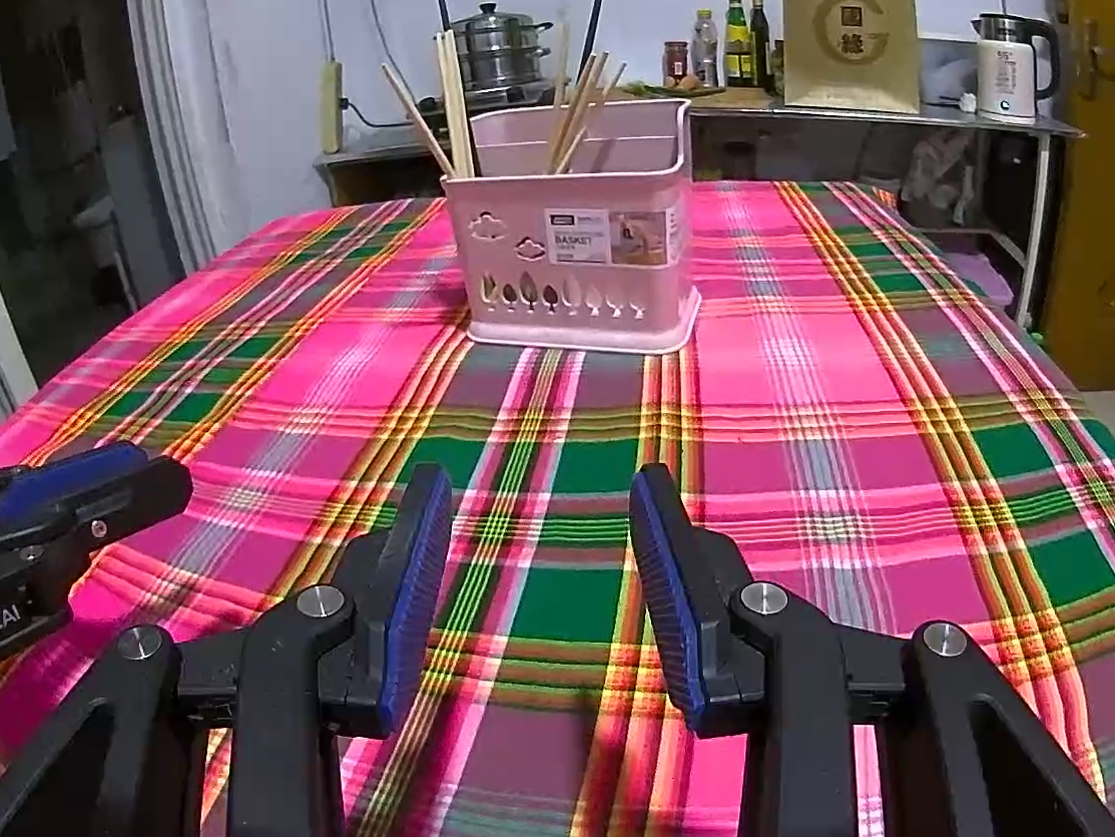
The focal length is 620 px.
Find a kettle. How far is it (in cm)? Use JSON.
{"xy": [1010, 64], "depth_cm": 90.7}
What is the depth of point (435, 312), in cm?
46.2
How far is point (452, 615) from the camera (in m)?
0.21
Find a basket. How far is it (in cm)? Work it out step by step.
Pixel: (581, 259)
Opposite edges: (456, 238), (687, 224)
Span in pixels = √((687 − 456)² + (238 − 224)²) = 231 px
Actual span ≈ 14.1 cm
Depth = focal length × actual span / span in pixels = 620 × 14.1 / 231 = 37.8 cm
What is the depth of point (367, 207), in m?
0.79
